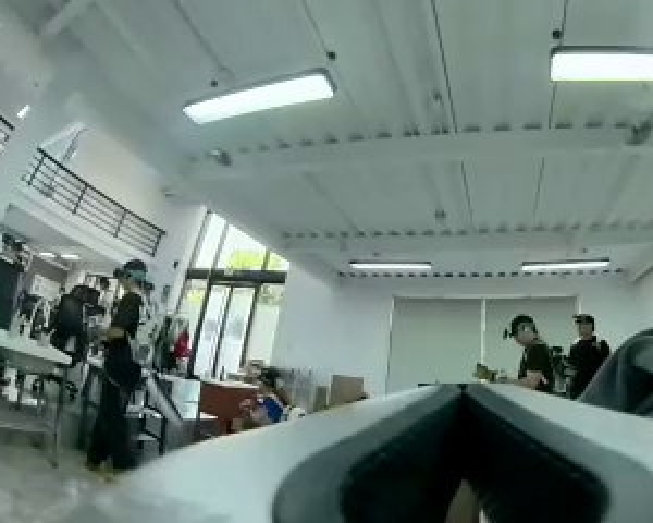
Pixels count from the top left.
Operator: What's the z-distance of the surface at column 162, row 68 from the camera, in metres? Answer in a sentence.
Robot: From where the picture was taken, the surface at column 162, row 68 is about 2.325 metres away.
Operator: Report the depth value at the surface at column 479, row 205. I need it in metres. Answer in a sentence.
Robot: The surface at column 479, row 205 sits 3.128 metres from the camera.
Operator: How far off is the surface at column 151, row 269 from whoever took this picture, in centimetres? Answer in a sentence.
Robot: The distance from the camera to the surface at column 151, row 269 is 622.3 centimetres.
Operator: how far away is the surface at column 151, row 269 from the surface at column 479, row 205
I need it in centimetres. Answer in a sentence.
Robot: As the crow flies, the surface at column 479, row 205 to the surface at column 151, row 269 is 570.9 centimetres.
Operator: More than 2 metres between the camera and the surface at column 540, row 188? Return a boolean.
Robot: True
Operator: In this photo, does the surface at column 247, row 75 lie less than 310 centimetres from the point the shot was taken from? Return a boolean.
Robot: True
